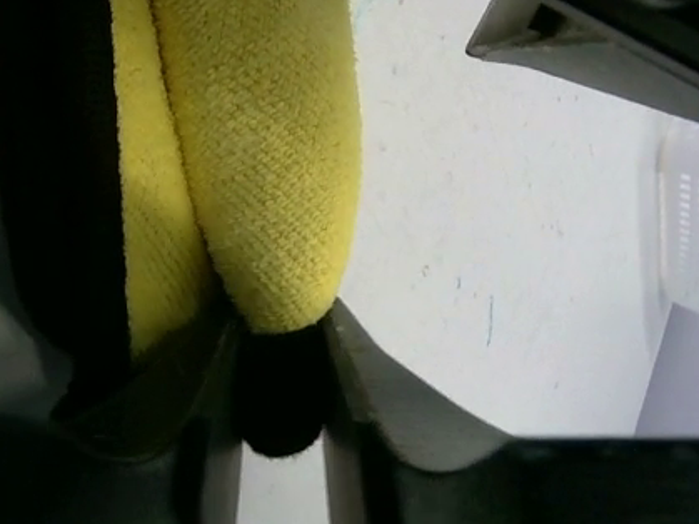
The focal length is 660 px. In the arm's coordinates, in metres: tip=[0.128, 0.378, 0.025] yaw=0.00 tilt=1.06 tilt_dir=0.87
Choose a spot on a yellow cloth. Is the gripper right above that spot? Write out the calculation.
Yellow cloth: at (231, 27)
Where the gripper would land: (228, 300)
Offset right in the picture: about -0.028 m
Offset up in the picture: about 0.058 m
Picture right, in the arm's axes = (cos(yaw), sin(yaw)) = (cos(0.00), sin(0.00)) = (1.000, 0.000)
Picture up, in the arm's axes = (-sin(yaw), cos(yaw)) = (0.000, 1.000)
Move = offset right * picture right + offset up * picture up = -0.028 * (1.000, 0.000) + 0.058 * (0.000, 1.000) = (-0.028, 0.058) m
Target = tip + move = (0.128, 0.378) + (-0.028, 0.058) = (0.100, 0.436) m
Length of the move = sqrt((-0.028)^2 + 0.058^2) = 0.064 m
Lined up (within 0.02 m)? 0.064 >= 0.02, so no
